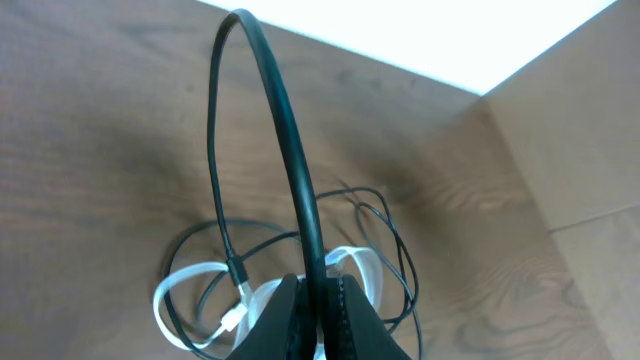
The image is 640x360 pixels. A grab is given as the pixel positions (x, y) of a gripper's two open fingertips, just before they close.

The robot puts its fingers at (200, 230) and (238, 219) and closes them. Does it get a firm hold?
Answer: Yes

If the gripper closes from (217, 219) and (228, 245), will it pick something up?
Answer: No

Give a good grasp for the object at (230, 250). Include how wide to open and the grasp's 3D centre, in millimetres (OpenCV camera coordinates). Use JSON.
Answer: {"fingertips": [[208, 235], [236, 229]], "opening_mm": 31, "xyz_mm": [-107, 56, 347]}

